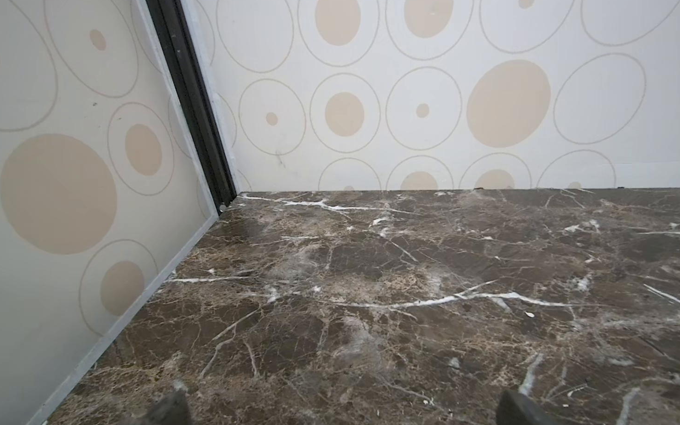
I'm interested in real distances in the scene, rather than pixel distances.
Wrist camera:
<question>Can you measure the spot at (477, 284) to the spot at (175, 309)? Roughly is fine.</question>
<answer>They're about 29 centimeters apart.</answer>
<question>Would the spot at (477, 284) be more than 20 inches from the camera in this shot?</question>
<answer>no</answer>
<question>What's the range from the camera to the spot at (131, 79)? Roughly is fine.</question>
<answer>Approximately 39 centimeters.</answer>
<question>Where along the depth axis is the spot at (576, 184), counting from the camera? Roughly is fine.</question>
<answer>Roughly 45 centimeters from the viewpoint.</answer>
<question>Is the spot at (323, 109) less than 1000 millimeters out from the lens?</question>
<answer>yes</answer>
